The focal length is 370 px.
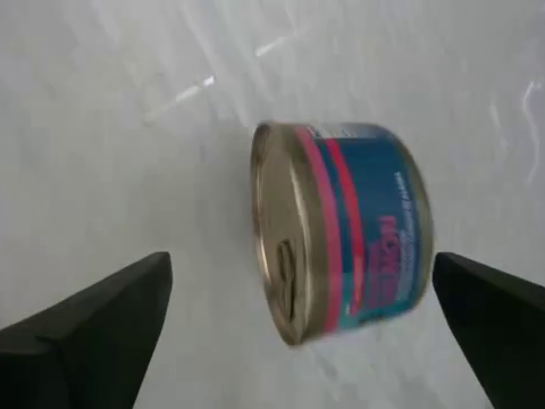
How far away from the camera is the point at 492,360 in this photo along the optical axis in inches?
3.16

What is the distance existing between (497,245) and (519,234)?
0.58 inches

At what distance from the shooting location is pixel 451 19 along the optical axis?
0.619ft

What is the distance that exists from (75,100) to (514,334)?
184 millimetres

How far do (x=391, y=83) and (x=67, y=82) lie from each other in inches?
6.16

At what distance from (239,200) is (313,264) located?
0.089 meters

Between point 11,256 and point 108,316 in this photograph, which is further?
point 11,256

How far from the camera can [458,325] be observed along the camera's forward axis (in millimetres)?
92

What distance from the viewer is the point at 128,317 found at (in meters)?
0.079

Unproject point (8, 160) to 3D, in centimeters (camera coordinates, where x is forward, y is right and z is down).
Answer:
(16.7, -12.2, -2.0)

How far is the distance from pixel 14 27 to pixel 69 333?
0.162 meters

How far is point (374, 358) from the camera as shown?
0.212 meters

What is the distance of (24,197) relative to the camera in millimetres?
170

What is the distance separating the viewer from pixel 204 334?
0.194 m

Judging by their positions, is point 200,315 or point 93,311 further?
point 200,315

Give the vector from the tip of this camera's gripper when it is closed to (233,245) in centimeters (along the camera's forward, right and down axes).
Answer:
(8.0, -3.0, 0.2)

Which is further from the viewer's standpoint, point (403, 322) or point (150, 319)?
point (403, 322)

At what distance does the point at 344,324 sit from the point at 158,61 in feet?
0.460

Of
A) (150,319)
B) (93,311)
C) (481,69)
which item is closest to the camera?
(93,311)

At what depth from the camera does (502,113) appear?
20.1 cm

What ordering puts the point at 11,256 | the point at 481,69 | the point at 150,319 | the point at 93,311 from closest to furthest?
the point at 93,311 < the point at 150,319 < the point at 11,256 < the point at 481,69

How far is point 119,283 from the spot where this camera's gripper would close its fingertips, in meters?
0.052

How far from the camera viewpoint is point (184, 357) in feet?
0.638

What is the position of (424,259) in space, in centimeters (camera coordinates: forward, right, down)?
(11.1, 4.6, 1.7)

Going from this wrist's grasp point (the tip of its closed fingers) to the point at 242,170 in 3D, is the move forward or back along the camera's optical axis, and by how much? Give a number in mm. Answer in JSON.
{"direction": "forward", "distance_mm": 75}

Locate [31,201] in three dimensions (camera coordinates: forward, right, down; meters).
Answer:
(0.171, -0.114, -0.001)

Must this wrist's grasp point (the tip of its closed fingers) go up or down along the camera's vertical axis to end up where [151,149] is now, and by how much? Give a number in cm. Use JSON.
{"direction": "up", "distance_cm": 4.6}
